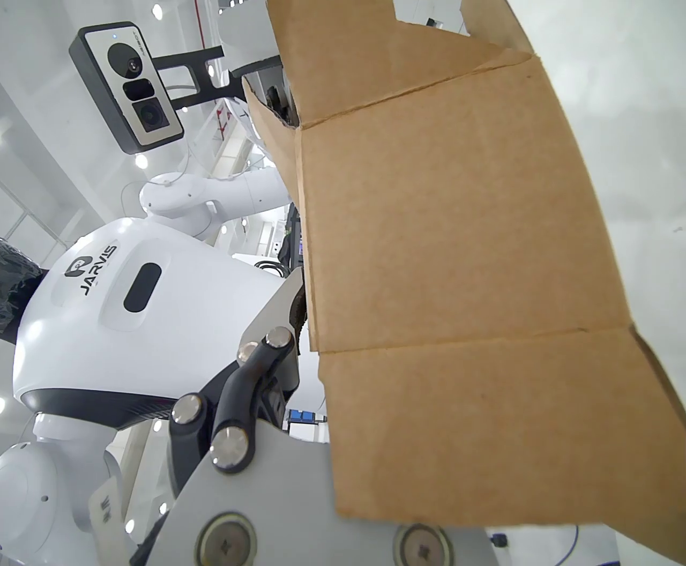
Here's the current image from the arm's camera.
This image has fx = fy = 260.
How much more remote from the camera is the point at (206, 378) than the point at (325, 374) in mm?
264 mm

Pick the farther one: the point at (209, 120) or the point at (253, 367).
the point at (209, 120)

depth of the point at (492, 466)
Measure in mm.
49 mm

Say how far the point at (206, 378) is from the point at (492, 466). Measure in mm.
351 mm

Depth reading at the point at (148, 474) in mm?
3713 mm

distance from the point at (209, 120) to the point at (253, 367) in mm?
6841 mm

